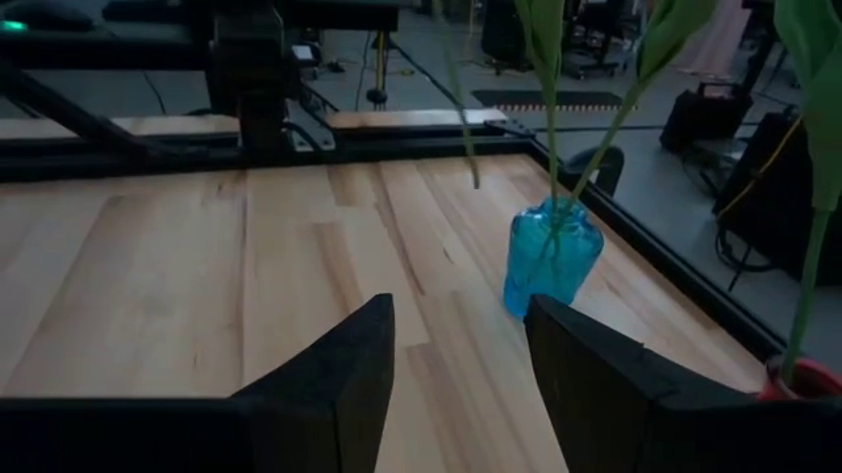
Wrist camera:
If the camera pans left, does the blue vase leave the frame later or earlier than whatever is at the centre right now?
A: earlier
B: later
A
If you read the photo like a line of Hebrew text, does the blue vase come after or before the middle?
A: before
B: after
A
